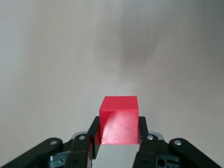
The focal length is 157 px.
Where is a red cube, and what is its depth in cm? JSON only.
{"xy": [119, 120], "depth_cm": 13.6}
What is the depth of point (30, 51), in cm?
26.7
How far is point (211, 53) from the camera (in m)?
0.257
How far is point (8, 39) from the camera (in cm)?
26.5
